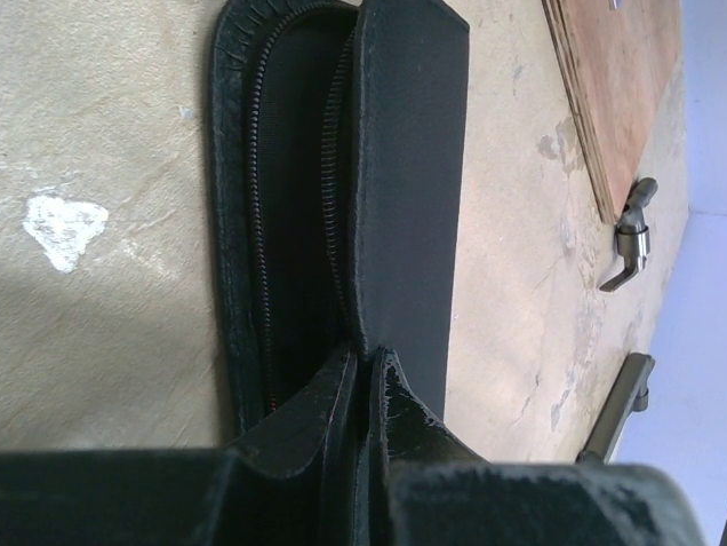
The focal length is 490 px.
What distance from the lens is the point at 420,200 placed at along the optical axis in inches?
6.46

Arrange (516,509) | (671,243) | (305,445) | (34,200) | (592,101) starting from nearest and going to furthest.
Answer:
(516,509)
(305,445)
(34,200)
(592,101)
(671,243)

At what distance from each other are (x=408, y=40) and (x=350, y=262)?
7.0cm

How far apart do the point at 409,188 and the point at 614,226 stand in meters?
0.38

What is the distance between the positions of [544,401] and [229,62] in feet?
1.19

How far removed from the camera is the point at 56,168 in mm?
113

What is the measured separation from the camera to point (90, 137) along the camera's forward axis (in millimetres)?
117

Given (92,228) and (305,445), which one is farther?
(92,228)

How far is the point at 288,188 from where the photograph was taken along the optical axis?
0.15 m

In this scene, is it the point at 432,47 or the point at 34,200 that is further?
the point at 432,47

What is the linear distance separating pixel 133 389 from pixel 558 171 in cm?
29.5

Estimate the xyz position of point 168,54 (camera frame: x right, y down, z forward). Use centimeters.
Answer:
(-4.9, -5.5, 12.6)

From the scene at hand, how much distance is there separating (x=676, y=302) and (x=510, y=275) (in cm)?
62.9

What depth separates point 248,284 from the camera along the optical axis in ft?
0.48

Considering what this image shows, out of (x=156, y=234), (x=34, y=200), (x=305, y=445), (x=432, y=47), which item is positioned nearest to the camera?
(x=305, y=445)

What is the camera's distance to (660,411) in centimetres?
70.7

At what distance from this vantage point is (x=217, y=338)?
5.99 inches

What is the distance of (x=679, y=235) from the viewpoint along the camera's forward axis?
2.474 ft

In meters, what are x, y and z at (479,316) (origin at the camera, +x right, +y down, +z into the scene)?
(0.067, 0.025, 0.281)

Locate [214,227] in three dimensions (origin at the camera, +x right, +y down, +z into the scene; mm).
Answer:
(-42, -13, 143)

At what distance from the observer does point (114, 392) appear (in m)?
0.13

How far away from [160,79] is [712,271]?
888 mm

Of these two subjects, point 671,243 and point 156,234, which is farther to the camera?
point 671,243
